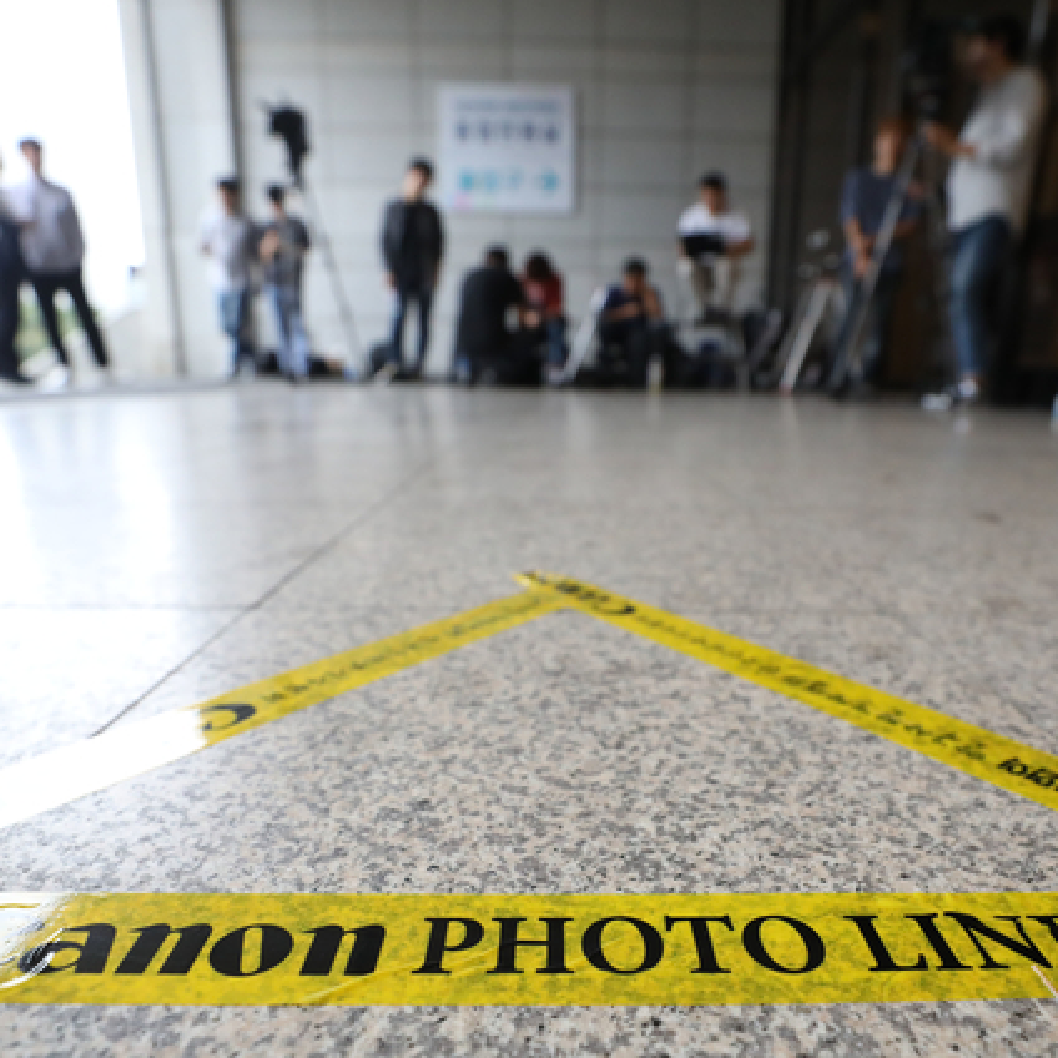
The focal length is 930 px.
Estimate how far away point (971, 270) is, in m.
4.412
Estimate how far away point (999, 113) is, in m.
4.228
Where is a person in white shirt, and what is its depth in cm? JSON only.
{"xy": [986, 188], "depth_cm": 433.8}
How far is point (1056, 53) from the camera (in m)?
5.311
